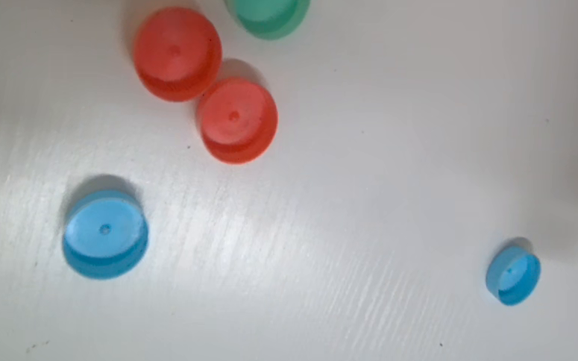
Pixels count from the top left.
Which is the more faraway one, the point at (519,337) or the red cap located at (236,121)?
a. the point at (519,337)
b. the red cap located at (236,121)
a.
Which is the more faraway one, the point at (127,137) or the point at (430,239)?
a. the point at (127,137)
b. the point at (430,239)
b.
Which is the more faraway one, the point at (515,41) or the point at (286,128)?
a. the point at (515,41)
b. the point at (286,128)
a.
